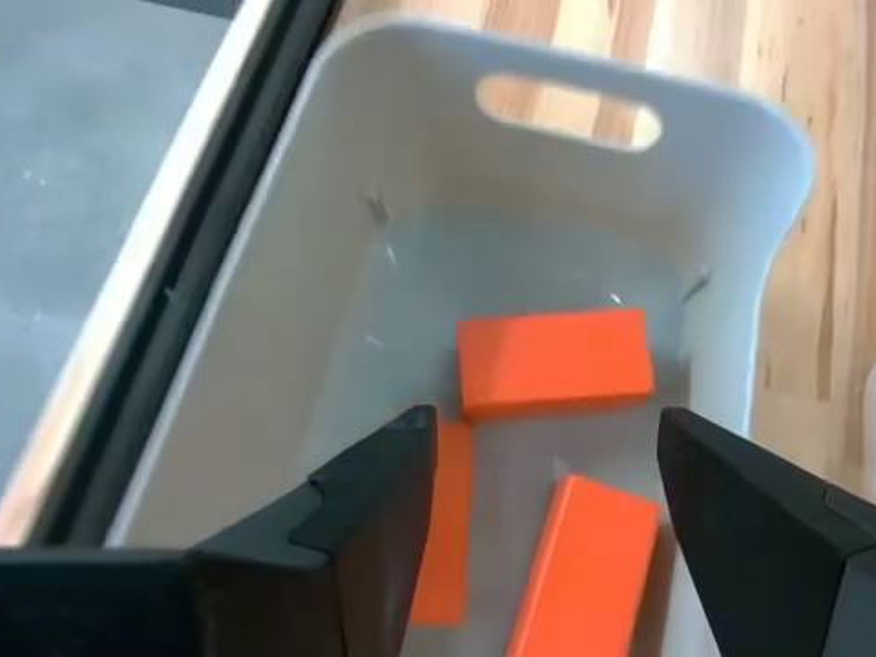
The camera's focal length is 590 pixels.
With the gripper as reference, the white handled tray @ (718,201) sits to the right.
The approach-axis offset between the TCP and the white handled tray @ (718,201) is four inches.
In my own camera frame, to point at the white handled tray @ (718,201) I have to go up.
